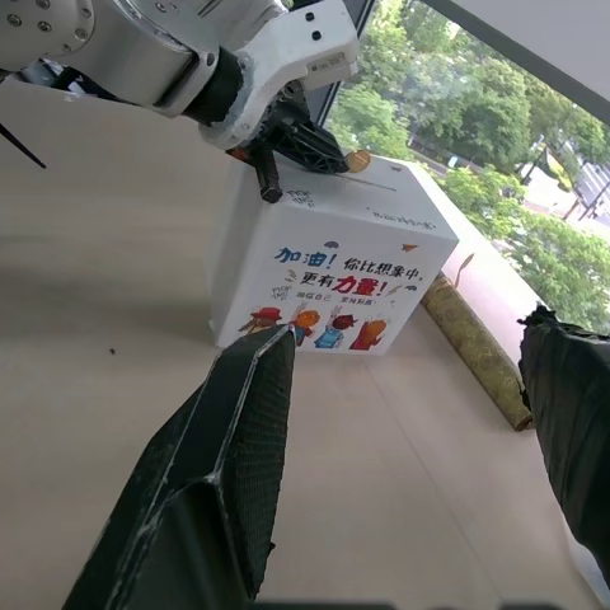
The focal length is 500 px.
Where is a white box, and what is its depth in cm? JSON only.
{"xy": [338, 259], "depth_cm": 44.6}
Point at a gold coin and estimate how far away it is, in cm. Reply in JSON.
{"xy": [359, 159], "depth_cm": 48.4}
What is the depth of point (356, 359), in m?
0.510
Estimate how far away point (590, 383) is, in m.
0.076
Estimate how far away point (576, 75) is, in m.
0.675
